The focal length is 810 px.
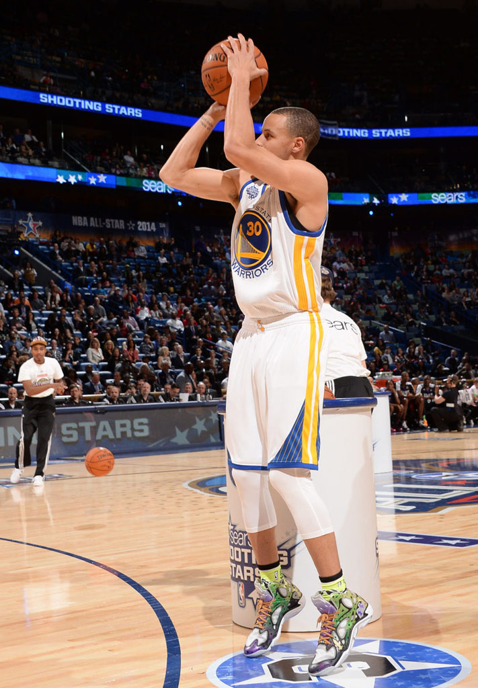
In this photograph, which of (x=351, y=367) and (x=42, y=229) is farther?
(x=42, y=229)

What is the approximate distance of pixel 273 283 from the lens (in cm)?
335

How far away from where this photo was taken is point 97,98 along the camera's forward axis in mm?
27188

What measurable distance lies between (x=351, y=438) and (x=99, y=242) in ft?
86.8

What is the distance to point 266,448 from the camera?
3350mm

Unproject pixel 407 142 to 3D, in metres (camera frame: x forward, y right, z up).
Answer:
(36.34, 7.58, 9.08)

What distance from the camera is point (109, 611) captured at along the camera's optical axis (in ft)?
13.4

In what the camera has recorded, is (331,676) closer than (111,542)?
Yes

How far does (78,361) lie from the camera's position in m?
18.2

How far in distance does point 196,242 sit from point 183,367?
482 inches

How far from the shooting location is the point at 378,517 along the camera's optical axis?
22.5ft

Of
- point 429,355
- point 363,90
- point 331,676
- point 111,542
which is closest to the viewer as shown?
point 331,676

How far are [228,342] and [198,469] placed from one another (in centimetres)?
971

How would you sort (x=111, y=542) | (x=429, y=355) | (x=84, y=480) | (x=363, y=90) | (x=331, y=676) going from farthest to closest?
(x=363, y=90), (x=429, y=355), (x=84, y=480), (x=111, y=542), (x=331, y=676)

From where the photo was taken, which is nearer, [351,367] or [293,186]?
[293,186]

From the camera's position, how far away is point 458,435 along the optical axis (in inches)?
681

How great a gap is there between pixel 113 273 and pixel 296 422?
22.3 m

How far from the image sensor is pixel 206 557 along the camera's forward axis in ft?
17.8

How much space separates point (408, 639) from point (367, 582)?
34 cm

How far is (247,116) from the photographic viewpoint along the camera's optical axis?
10.8 ft

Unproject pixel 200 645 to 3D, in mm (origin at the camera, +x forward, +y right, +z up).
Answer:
(3400, -161, -1268)

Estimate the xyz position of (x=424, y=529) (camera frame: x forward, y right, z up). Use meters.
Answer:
(6.12, 1.40, -1.41)

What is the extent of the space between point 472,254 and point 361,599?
33.3 m
